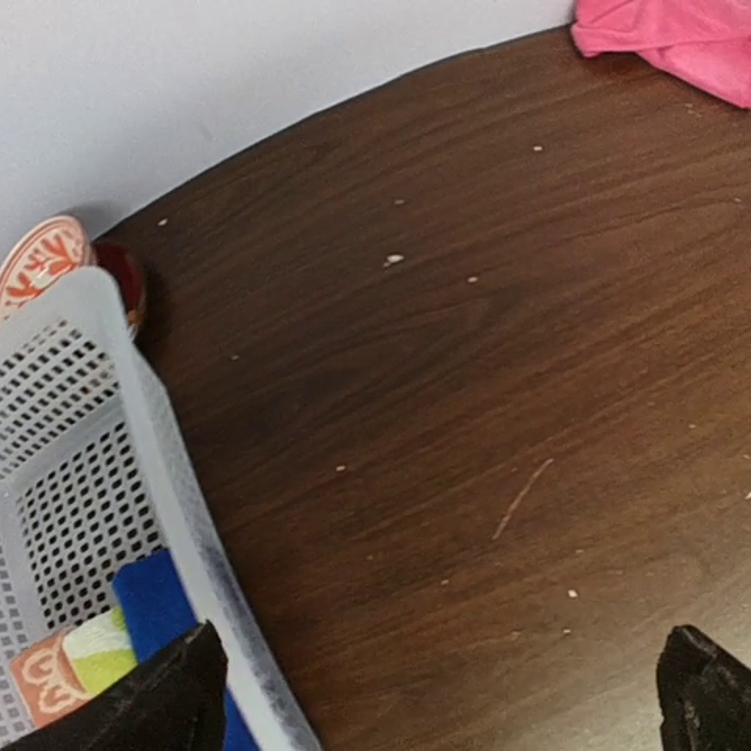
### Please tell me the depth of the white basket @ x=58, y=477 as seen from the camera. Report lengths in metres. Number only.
0.329

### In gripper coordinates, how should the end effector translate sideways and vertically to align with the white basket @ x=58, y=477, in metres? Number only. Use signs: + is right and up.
[-0.292, -0.109]

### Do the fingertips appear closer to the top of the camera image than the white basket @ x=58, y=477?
no

